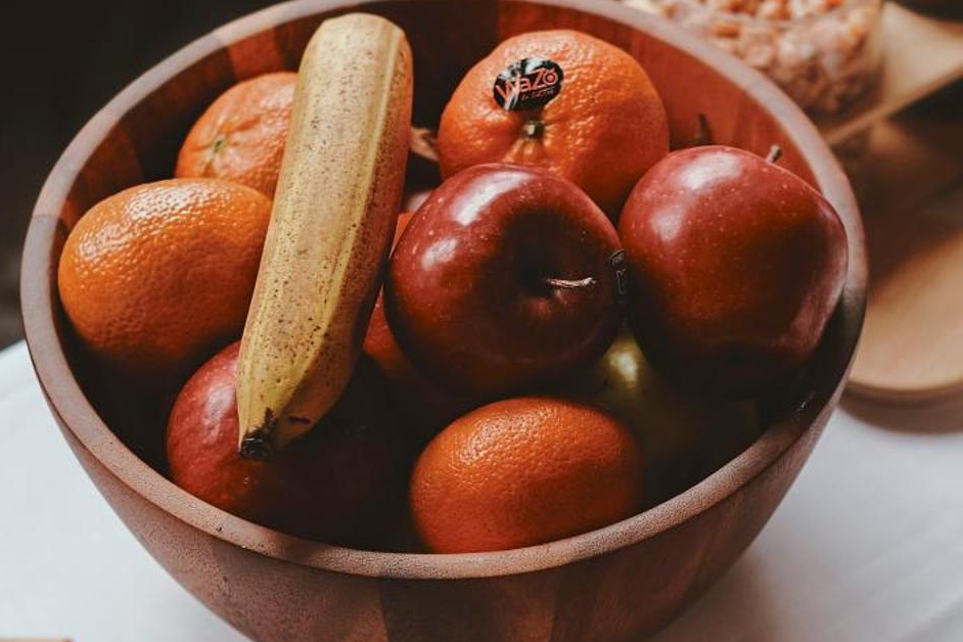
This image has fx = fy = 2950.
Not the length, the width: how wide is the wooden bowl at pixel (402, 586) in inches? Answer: 9.4 in
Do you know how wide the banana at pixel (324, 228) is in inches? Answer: 1.5 in
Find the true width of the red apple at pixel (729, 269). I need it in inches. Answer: 3.1 in
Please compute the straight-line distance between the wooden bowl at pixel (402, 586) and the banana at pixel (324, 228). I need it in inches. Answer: 4.9 in
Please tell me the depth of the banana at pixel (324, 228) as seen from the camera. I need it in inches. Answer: 36.5 in
